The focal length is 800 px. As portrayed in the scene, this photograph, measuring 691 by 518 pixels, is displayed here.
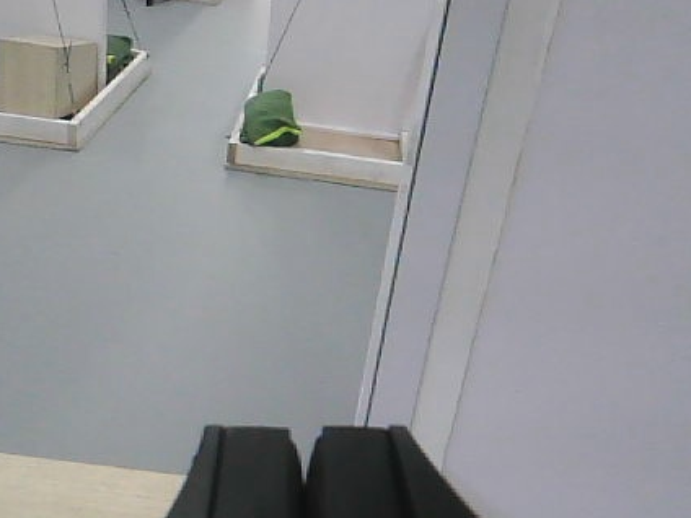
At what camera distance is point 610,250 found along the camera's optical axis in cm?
55.3

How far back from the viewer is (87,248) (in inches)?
87.86

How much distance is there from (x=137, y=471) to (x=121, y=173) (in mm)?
1553

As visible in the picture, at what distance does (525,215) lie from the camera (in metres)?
0.544

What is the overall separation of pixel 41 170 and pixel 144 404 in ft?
4.509

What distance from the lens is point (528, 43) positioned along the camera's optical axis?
1.632 ft

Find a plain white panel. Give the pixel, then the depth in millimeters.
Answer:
[665, 266], 556 millimeters

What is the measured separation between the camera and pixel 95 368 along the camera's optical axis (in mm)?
1718

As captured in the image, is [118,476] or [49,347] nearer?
[118,476]

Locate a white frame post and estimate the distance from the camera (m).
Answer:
(435,233), 0.547 m

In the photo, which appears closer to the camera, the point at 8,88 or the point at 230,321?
the point at 230,321

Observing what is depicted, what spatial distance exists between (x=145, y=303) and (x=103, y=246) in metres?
0.347

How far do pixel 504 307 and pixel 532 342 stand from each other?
3.5 centimetres

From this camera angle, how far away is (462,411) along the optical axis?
0.599 metres

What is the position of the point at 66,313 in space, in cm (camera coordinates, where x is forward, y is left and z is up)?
(190.9, 66.7, -13.1)

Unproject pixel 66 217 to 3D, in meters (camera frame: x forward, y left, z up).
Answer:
(2.386, 0.832, 0.124)

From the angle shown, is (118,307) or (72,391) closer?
(72,391)

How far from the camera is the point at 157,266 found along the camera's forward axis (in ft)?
7.187

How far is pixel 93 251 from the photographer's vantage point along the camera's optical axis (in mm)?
2216
